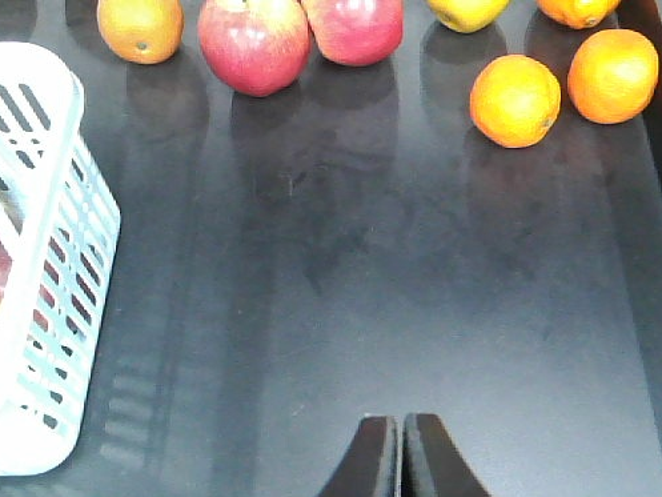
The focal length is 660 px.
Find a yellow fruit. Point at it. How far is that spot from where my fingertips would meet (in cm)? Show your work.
Where the fingertips would meet: pixel (398, 468), depth ≈ 12.0 cm
Yellow fruit: pixel (141, 29), depth ≈ 59.0 cm
Ahead = object depth - fingertip depth = 59.0 - 12.0 = 47.0 cm
Right of the fingertips ≈ -22.7 cm
Down from the fingertips ≈ -27.4 cm
Distance = sqrt(ahead^2 + right^2 + down^2) = sqrt(47.0^2 + (-22.7)^2 + (-27.4)^2) = 58.9 cm
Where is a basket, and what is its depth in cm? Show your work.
Position in the image: (35, 353)
Edges: (45, 49), (45, 469)
Span in pixels = 469 - 49 = 420 px
Real span ≈ 27.6 cm
Distance = focal length * real span / span in pixels = 660 * 27.6 / 420 = 43.4 cm
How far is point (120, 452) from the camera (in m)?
0.463
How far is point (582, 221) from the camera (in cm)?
55.2
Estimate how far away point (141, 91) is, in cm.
62.2
